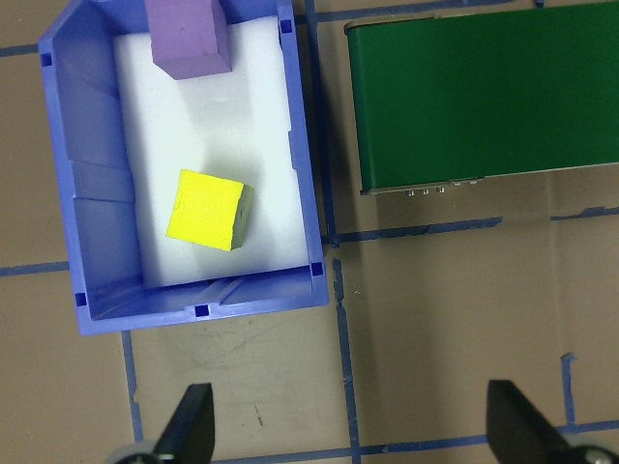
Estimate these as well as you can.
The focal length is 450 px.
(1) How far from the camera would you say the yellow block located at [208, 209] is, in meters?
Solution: 0.400
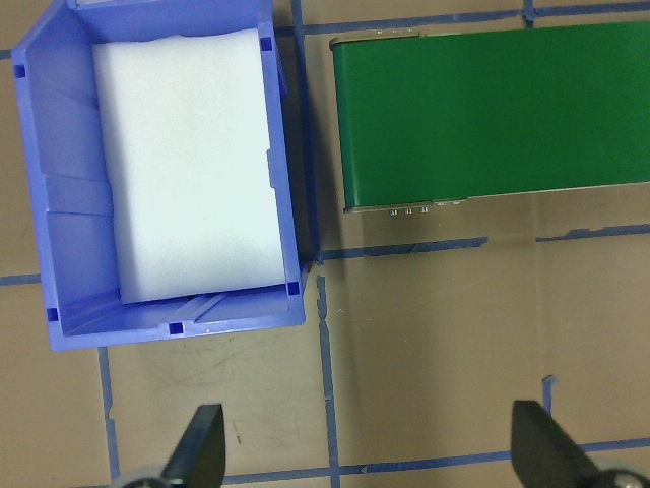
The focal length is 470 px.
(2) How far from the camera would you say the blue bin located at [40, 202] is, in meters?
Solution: 0.367
